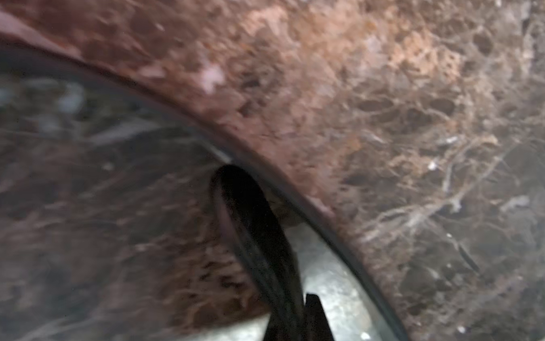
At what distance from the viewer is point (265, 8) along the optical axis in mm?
86

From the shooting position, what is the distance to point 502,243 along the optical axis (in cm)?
11.0

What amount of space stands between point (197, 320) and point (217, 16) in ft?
0.309

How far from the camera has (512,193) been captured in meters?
0.107

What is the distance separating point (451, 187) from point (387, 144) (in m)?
0.033

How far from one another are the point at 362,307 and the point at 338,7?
0.341ft

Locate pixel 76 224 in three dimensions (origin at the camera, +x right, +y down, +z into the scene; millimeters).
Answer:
(-59, 15, 90)

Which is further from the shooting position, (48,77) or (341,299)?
(341,299)

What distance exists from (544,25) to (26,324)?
21.0 centimetres

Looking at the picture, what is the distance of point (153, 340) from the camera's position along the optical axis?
3.88 inches

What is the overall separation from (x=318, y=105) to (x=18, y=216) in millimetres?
96

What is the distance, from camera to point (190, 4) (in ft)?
0.274

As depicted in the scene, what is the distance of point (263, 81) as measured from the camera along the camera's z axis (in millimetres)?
89

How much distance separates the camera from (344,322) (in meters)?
0.106

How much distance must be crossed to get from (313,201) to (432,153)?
0.050 m

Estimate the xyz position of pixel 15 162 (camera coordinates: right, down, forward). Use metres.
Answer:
(-0.073, -0.003, 0.086)

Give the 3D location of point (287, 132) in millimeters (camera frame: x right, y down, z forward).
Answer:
(5, -13, 93)

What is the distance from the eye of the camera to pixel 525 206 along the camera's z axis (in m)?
0.109

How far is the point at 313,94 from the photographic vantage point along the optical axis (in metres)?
0.092
